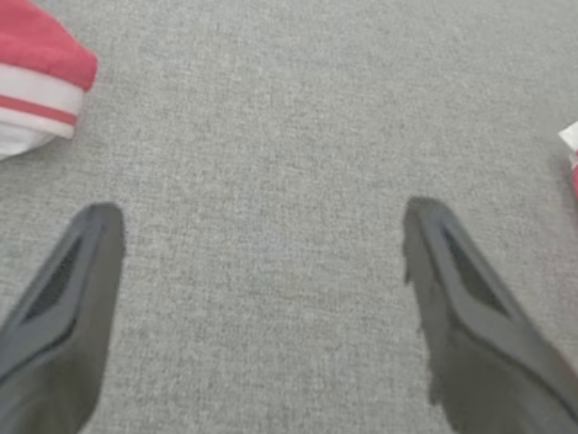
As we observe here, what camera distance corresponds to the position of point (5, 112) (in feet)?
0.677

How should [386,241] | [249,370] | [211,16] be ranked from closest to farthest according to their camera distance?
[249,370] < [386,241] < [211,16]

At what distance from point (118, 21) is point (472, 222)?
0.160 metres

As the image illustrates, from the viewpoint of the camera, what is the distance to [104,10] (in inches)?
11.30

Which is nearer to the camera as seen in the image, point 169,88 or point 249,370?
point 249,370

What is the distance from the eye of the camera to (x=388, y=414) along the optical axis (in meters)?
0.201

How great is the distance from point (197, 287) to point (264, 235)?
0.030 m

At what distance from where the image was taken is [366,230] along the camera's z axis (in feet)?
0.785

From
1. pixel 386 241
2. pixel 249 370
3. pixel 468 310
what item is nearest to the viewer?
pixel 468 310

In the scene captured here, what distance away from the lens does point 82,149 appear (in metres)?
0.231

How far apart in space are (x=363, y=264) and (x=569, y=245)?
0.271ft

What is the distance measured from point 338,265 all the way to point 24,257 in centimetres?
9.4

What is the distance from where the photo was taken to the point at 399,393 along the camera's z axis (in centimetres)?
20.5

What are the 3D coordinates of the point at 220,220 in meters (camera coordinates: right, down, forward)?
(-0.022, 0.001, 0.226)

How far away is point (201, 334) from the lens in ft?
0.658

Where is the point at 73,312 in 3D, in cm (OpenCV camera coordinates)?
(-2.5, 1.1, 8.2)

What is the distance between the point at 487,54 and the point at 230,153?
157 mm

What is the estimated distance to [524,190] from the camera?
0.897 feet

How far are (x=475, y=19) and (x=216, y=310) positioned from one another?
235 mm

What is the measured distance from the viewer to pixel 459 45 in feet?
1.111

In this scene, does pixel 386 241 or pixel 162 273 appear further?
pixel 386 241

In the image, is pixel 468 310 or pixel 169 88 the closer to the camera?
pixel 468 310

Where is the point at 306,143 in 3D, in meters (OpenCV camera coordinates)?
(0.006, -0.027, 0.261)
